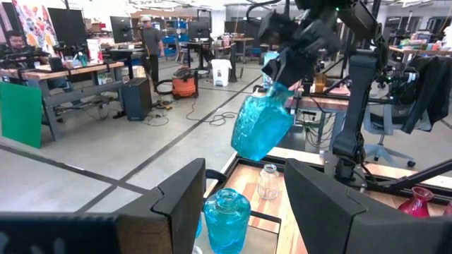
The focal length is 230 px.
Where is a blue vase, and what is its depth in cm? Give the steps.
Pixel: (227, 207)
Edges: (205, 221), (248, 221)
Size in the image = 248 - 205 = 43 px
Real size ≈ 6.1 cm
Distance from the camera = focal length · real size / size in the image = 230 · 6.1 / 43 = 32.6 cm
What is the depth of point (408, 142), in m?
2.908
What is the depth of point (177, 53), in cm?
571.0
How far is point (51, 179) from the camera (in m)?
2.167
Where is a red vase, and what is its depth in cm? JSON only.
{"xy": [413, 207], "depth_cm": 57.5}
